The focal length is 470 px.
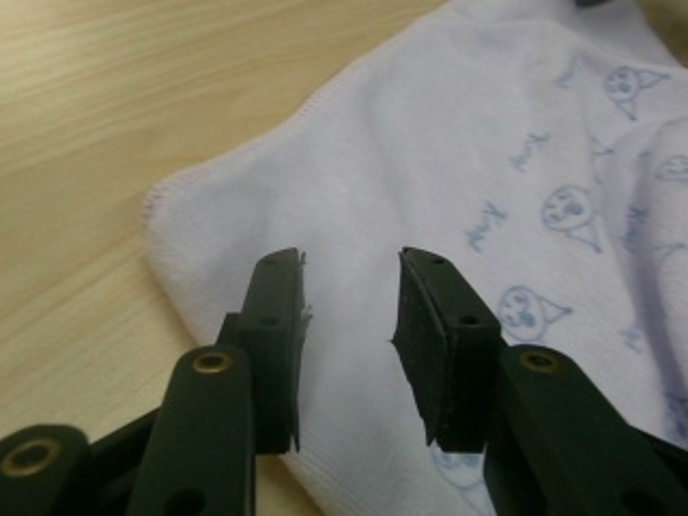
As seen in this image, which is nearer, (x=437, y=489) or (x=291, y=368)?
(x=291, y=368)

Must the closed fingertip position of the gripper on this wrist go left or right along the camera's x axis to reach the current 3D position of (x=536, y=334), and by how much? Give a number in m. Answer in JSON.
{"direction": "right", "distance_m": 0.062}

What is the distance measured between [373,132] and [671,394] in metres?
0.134

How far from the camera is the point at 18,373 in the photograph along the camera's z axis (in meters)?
0.105

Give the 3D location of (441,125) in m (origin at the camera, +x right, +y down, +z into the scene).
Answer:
(0.040, -0.055, 0.198)

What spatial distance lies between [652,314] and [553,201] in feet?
0.177

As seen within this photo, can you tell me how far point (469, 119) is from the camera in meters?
0.206

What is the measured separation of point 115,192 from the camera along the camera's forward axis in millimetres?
137

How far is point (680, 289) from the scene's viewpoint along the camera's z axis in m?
0.174

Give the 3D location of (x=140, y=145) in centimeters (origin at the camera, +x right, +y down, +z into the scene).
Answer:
(-6.7, -3.7, 14.9)

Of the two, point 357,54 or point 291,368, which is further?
point 357,54

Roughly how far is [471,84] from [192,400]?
202 millimetres

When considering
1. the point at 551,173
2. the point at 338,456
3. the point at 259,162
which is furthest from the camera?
the point at 551,173

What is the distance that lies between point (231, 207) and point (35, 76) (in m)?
0.090

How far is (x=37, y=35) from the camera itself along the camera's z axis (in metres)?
0.158

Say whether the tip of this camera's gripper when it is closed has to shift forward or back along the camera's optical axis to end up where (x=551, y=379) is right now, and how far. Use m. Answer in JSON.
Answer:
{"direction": "back", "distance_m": 0.046}

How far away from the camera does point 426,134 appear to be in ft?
0.631

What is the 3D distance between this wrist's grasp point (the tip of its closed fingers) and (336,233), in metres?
0.030

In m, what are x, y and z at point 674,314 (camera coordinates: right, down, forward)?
(0.114, 0.020, 0.171)

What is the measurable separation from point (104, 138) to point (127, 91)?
2.4 cm

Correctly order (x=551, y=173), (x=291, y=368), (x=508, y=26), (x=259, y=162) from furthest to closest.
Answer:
(x=508, y=26), (x=551, y=173), (x=259, y=162), (x=291, y=368)

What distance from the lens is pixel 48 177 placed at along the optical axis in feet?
0.434

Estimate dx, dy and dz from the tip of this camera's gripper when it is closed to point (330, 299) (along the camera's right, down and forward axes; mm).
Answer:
(-4, 4, 10)

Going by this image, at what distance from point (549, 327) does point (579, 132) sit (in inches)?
3.99

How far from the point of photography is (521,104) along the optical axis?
219mm

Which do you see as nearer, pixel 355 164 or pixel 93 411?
pixel 93 411

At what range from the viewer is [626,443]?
0.187ft
